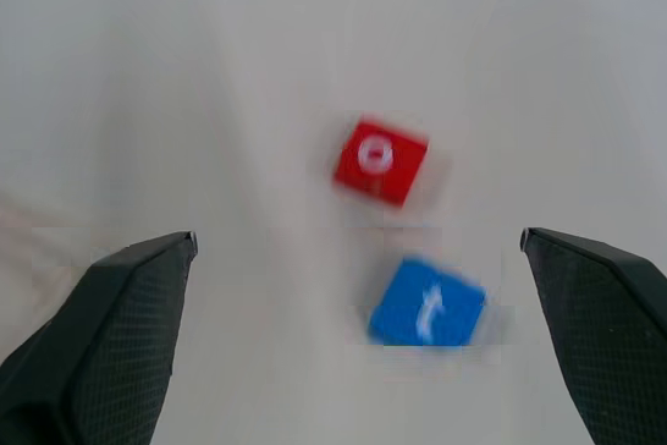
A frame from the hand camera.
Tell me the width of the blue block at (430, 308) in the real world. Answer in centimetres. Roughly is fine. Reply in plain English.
Edge to edge, the blue block at (430, 308) spans 3 cm.
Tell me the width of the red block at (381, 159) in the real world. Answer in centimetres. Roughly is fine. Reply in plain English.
Edge to edge, the red block at (381, 159) spans 3 cm.
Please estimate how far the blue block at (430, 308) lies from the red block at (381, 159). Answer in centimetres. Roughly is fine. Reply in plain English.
The distance of the blue block at (430, 308) from the red block at (381, 159) is about 7 cm.
